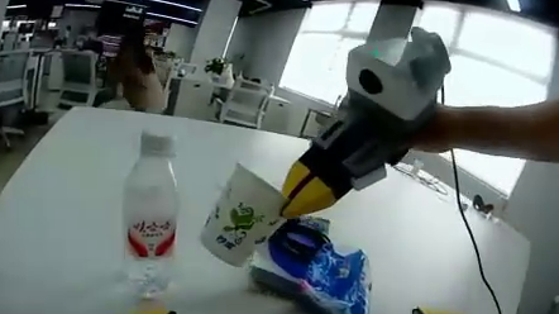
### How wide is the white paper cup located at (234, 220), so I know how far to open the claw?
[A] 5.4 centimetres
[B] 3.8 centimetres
A

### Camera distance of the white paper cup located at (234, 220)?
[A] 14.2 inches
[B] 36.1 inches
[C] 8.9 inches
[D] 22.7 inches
C

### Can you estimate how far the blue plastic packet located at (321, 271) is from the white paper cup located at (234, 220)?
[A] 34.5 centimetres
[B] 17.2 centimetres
B

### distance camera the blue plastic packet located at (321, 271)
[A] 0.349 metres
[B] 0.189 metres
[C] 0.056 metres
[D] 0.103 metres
A

